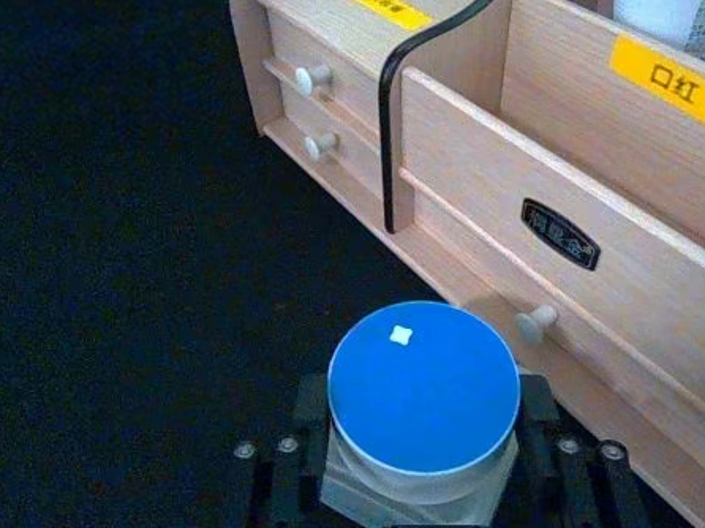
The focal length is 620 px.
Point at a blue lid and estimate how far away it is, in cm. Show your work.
Position in the image: (424, 391)
Edges: (329, 388), (519, 388)
Apparent size = 519 − 329 = 190 px
Actual size ≈ 5.3 cm
Distance = focal length × actual size / apparent size = 620 × 5.3 / 190 = 17.3 cm
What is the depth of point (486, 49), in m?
0.249
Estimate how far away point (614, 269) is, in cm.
18.2
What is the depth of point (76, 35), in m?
0.431
